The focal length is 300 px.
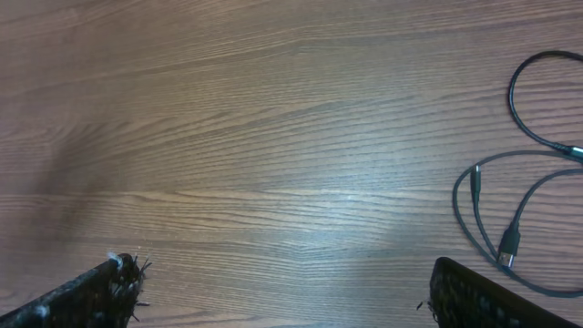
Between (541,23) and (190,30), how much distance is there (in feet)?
1.628

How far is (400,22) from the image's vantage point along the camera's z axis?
402 millimetres

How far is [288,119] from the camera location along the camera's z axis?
0.419m

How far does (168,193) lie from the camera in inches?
17.70

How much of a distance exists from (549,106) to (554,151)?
0.176ft

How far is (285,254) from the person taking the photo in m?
0.385

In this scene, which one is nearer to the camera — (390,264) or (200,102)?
(390,264)

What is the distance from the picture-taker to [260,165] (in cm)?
41.8

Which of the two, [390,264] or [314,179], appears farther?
[314,179]

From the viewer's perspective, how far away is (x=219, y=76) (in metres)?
0.465

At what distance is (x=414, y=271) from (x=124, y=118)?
497mm

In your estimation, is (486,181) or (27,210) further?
(27,210)

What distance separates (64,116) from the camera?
54.1 cm

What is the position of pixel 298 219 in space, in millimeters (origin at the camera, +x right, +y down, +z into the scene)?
(12, 74, 389)

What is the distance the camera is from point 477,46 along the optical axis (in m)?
0.369

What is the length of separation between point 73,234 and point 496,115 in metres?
0.642

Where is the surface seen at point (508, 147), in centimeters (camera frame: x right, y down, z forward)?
(25.4, -1.8, 33.9)

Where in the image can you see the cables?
[510,240]
